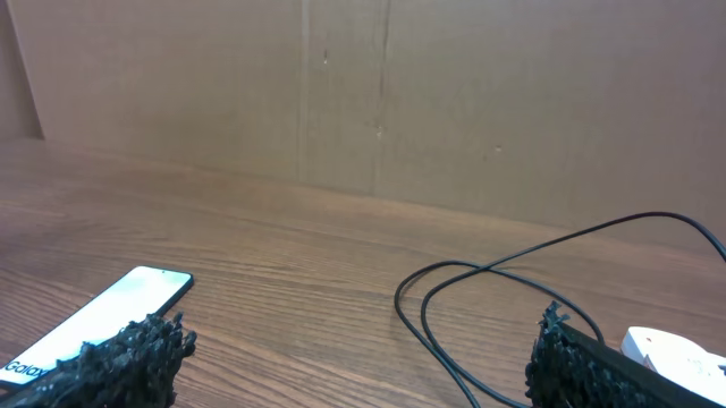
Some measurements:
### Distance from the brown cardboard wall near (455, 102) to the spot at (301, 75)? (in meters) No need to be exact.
About 0.26m.

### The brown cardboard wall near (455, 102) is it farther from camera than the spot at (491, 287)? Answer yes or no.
Yes.

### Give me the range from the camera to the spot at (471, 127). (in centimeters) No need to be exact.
About 58cm.

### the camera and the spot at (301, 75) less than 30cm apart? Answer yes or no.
No.

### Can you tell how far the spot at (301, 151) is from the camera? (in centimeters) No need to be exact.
About 68cm.

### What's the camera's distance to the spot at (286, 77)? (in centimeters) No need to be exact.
About 64cm.

